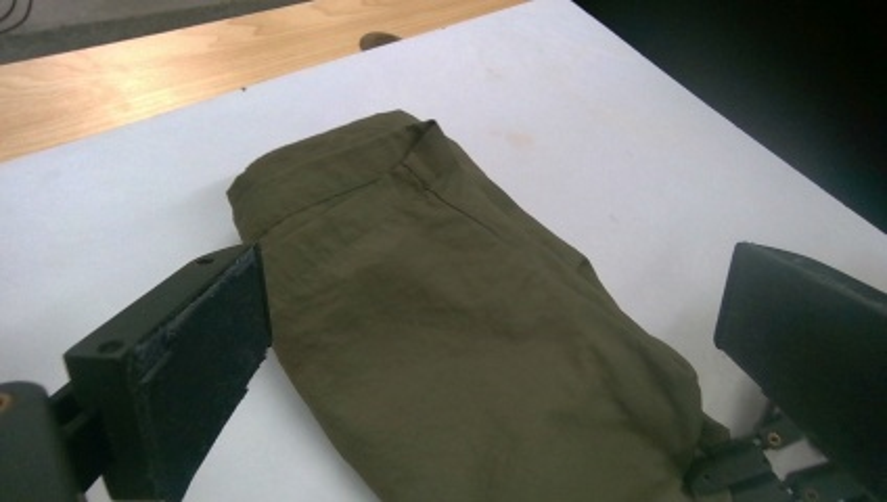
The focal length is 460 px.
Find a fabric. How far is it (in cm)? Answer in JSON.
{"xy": [490, 392], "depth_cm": 21.2}
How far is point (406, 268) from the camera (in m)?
0.22
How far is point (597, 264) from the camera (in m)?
0.31
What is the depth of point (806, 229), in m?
0.40
